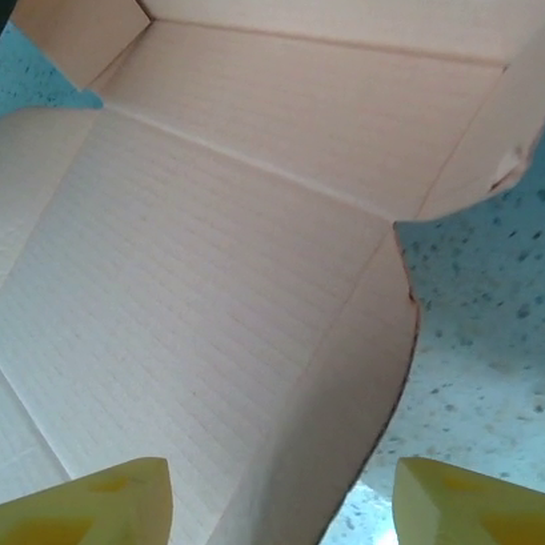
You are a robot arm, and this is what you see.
If the end effector wanted to touch the paper box at pixel column 172, row 257, how should it shift along each of its own axes?
[a] right by 3 cm, up by 1 cm, forward by 7 cm [b] left by 3 cm, up by 1 cm, forward by 7 cm

b

